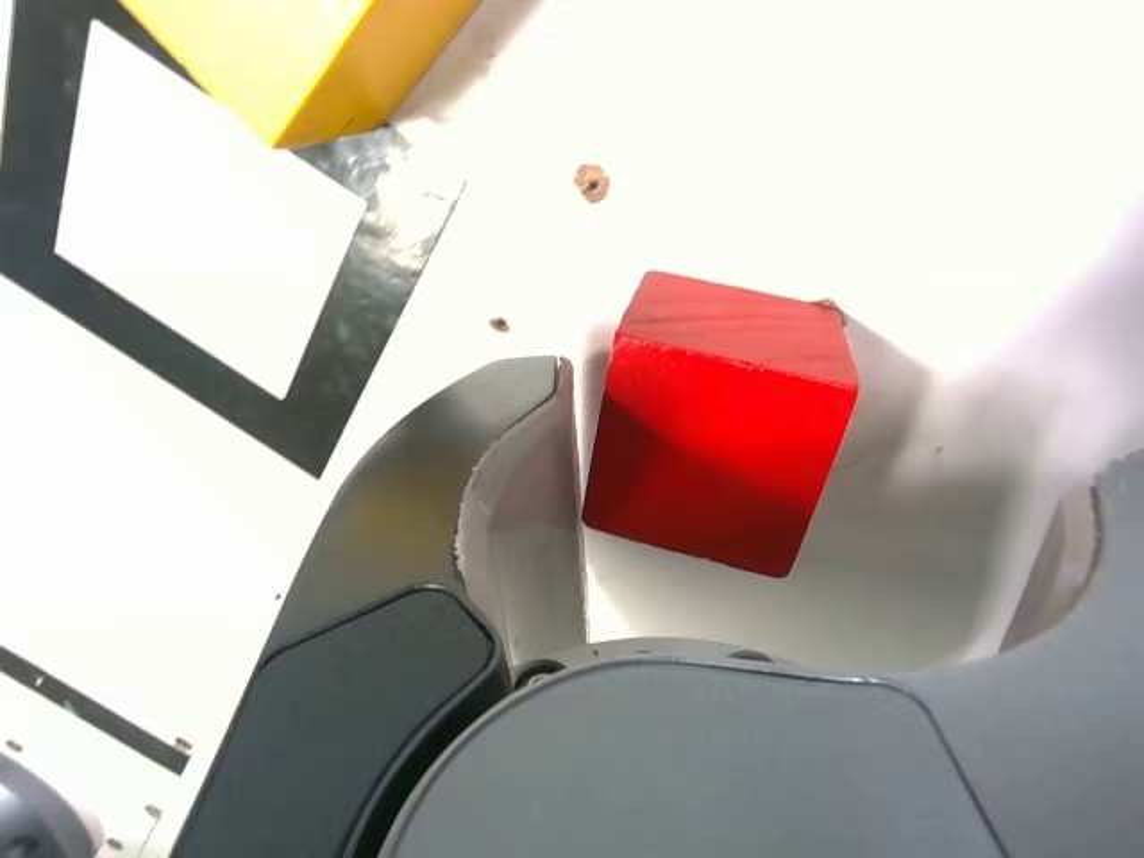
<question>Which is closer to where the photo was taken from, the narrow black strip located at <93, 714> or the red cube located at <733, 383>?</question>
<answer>red cube</answer>
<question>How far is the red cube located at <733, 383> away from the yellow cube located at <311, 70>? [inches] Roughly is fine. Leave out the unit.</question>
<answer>3</answer>
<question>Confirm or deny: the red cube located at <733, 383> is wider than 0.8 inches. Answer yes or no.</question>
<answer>yes</answer>
